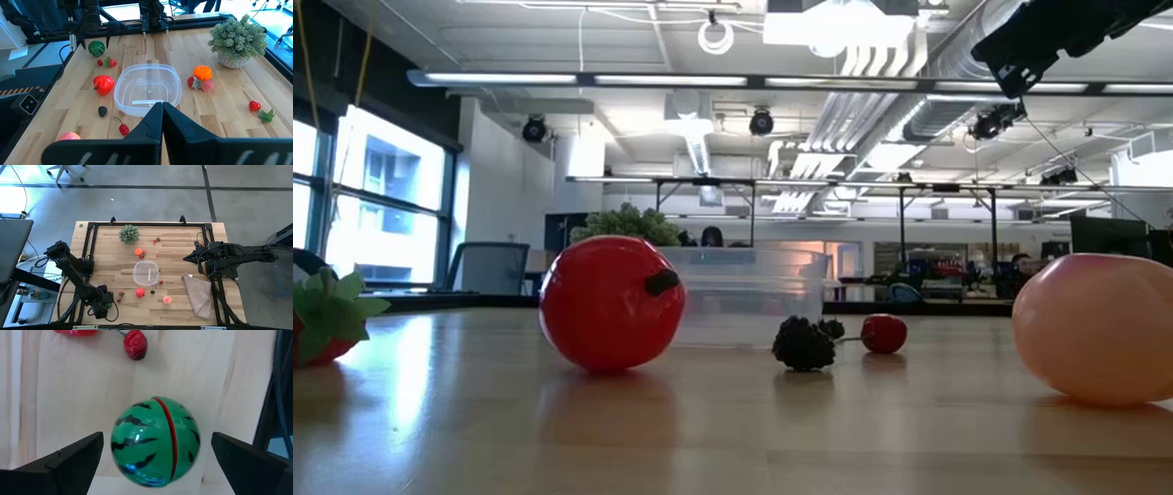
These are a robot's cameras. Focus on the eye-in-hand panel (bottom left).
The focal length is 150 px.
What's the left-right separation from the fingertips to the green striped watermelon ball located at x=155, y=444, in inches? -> 0.2 left
